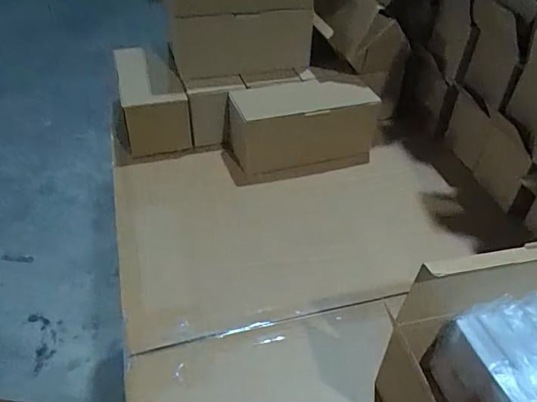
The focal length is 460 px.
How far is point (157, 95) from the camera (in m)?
0.73
